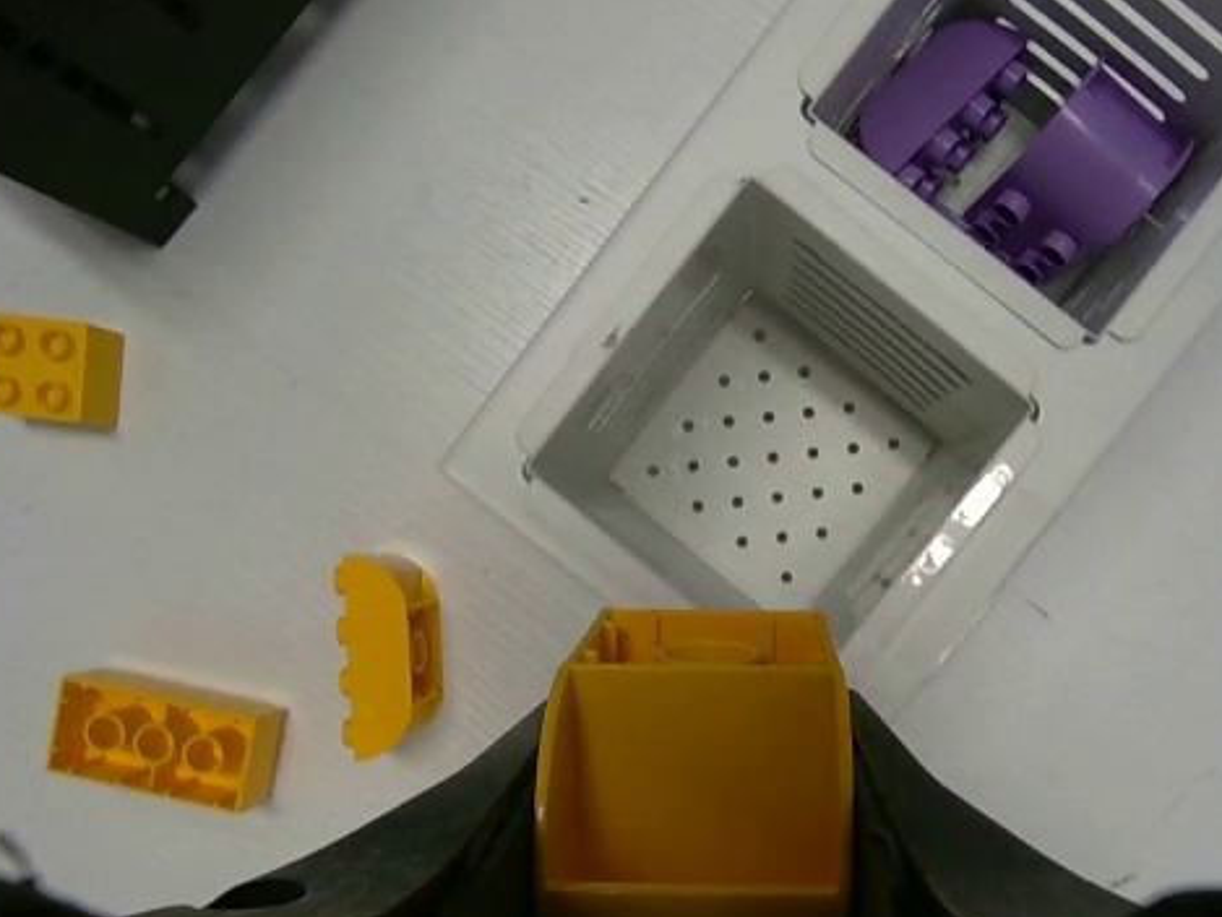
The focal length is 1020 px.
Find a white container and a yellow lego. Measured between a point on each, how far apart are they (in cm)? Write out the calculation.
White container: at (793, 397), depth ≈ 31.0 cm
Yellow lego: at (53, 371), depth ≈ 31.7 cm
Offset in the image plane ≈ 23.2 cm
Depth offset = 31.7 - 31.0 = 0.7 cm
Straight-line distance = √(offset in the image plane² + depth offset²) = √(23.2² + 0.7²) = 23.2 cm
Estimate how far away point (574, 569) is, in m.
0.21
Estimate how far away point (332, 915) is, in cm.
6.7
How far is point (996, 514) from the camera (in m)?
0.21
